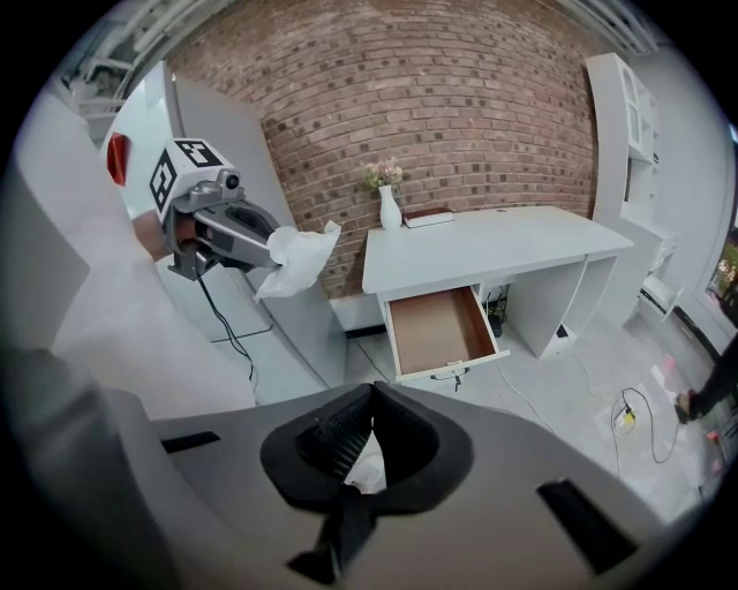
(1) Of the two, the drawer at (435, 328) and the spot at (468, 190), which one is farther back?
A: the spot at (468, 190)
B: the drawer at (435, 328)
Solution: A
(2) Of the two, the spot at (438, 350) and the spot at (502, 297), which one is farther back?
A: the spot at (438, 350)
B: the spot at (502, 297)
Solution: B
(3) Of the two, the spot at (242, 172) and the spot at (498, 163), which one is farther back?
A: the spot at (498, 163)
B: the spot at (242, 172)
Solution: A
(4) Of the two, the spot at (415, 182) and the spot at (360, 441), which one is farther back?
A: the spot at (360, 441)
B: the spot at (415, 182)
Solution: B
